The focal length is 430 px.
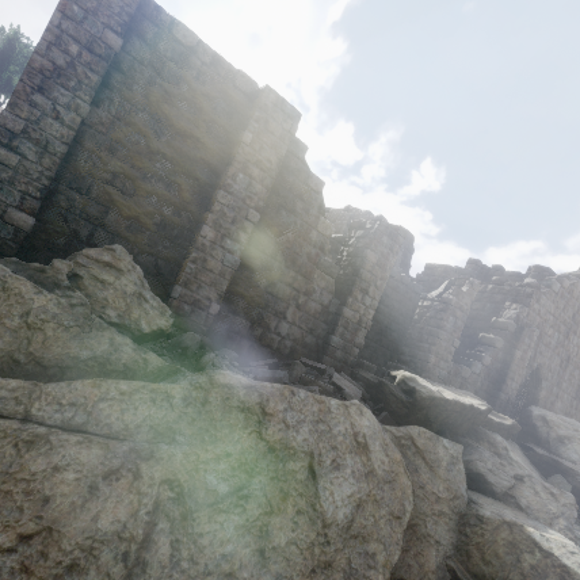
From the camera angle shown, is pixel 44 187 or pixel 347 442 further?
pixel 44 187

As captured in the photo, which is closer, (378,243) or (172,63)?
(172,63)

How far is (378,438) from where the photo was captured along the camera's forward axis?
839 centimetres

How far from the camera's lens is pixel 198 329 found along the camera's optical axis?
35.8 ft

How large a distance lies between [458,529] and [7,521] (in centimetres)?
839

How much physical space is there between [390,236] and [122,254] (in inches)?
361

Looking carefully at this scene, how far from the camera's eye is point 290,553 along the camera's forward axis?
6560 millimetres

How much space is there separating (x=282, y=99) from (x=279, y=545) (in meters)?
10.2

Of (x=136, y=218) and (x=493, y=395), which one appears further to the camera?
(x=493, y=395)

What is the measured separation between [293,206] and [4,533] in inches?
391

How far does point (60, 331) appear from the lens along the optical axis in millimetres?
6912

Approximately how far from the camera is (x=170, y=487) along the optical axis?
6042 millimetres

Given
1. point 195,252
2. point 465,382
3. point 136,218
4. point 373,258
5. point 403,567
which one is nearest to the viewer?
point 403,567

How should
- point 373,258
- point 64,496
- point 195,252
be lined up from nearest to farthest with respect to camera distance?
point 64,496
point 195,252
point 373,258

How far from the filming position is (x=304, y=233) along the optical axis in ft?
42.3

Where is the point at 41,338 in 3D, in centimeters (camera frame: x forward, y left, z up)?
(672, 406, -78)

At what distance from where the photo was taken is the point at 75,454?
5.63 meters

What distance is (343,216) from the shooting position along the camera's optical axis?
3281 cm

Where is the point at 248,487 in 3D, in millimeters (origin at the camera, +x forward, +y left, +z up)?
(6614, 653, -3049)

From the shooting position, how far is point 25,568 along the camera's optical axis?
4852mm

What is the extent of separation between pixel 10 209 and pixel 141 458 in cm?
581

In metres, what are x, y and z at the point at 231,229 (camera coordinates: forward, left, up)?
(11.13, 1.55, 1.55)

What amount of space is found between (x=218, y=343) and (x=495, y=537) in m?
7.44
